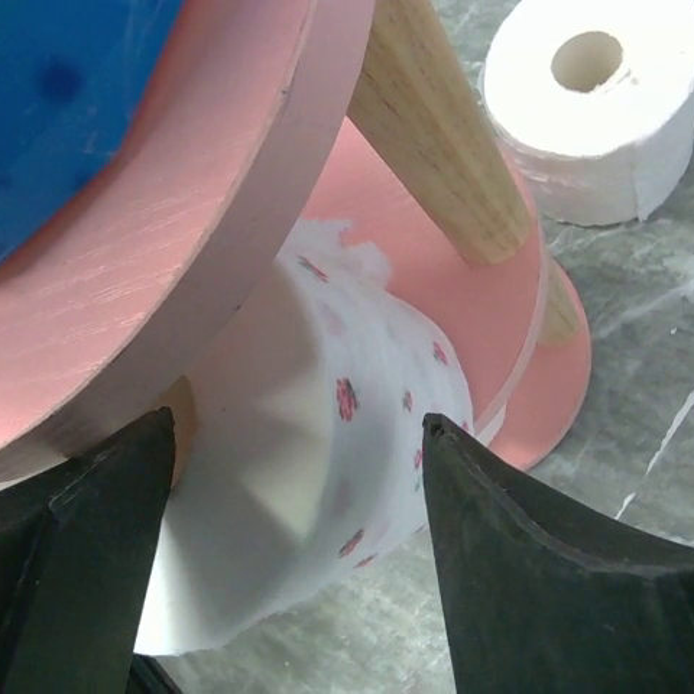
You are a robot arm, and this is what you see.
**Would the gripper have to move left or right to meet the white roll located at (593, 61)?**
Pretty sure it's right.

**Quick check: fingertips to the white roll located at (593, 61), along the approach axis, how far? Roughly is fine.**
0.26 m or so.

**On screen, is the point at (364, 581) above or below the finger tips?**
The point at (364, 581) appears below the finger tips in the image.

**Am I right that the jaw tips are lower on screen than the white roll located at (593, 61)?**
Yes.

